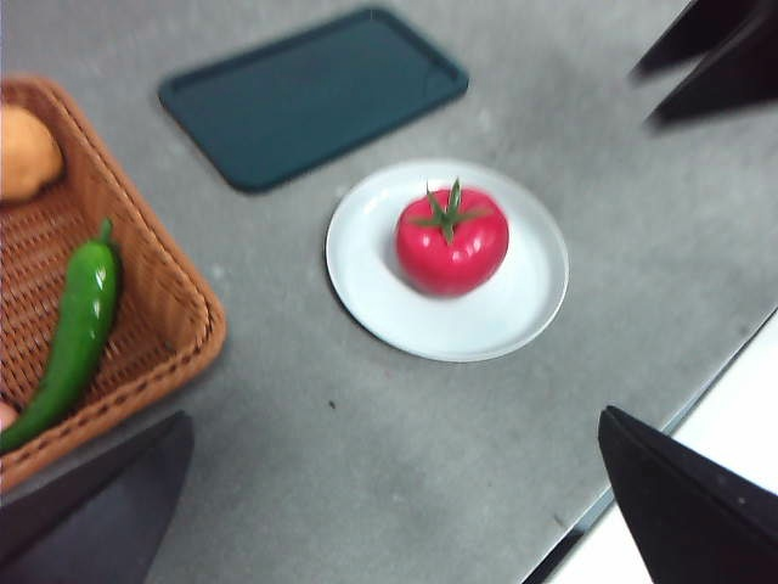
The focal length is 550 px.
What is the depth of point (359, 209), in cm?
45.2
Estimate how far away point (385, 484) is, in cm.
34.4
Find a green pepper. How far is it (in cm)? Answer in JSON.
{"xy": [88, 304], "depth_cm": 34.7}
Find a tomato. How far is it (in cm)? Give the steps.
Pixel: (452, 231)
Edges: (405, 270), (498, 208)
Apparent span = √((498 − 405)² + (270 − 208)²) = 112 px
True span ≈ 8.2 cm
Depth = focal length × true span / apparent span = 550 × 8.2 / 112 = 40.3 cm
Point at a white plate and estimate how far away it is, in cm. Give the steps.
Pixel: (479, 325)
Edges: (331, 221), (562, 298)
Apparent span = √((562 − 331)² + (298 − 221)²) = 243 px
True span ≈ 18.9 cm
Depth = focal length × true span / apparent span = 550 × 18.9 / 243 = 42.8 cm
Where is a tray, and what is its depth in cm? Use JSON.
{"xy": [168, 333], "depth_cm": 35.9}
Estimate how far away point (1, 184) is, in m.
0.385
